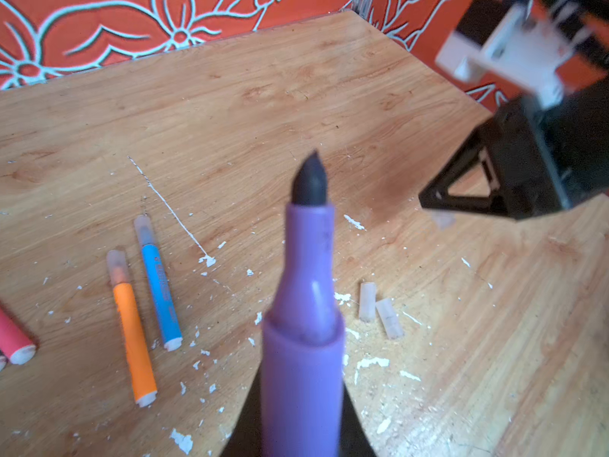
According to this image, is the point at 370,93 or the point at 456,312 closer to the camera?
the point at 456,312

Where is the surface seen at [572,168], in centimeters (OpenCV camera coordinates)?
(15.3, -3.2, 15.3)

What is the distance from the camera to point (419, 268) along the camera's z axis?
305 millimetres

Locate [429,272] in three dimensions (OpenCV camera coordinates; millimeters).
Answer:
(143, 47, 304)

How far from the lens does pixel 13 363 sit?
196 mm

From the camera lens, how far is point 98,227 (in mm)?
265

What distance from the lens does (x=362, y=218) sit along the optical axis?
1.065ft

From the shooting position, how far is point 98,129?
0.324m

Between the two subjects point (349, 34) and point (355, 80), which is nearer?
point (355, 80)

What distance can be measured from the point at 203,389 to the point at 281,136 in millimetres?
301

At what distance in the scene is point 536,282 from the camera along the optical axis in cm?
32.1

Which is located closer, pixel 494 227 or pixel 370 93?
pixel 494 227

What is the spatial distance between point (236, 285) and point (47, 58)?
44.3 centimetres

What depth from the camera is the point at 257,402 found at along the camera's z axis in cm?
7.4

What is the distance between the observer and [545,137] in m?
0.156

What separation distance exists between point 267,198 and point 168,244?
12.2 centimetres

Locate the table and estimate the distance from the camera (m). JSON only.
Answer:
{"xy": [276, 99], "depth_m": 0.407}

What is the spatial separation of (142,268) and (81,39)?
0.375 m
